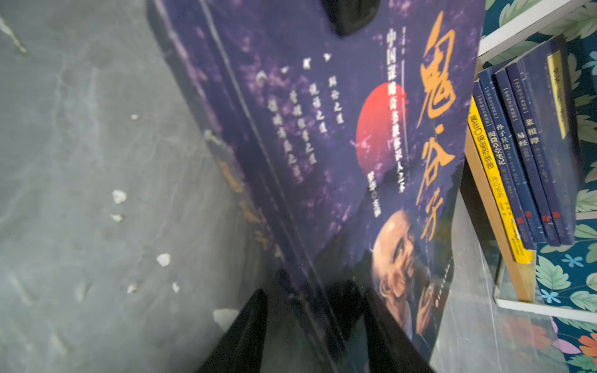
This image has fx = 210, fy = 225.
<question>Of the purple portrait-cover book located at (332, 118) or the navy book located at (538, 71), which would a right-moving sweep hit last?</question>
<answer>The navy book.</answer>
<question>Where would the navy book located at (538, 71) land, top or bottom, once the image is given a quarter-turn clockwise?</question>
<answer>Bottom.</answer>
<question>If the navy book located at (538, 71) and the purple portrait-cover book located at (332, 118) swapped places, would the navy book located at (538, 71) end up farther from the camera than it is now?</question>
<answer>No.</answer>
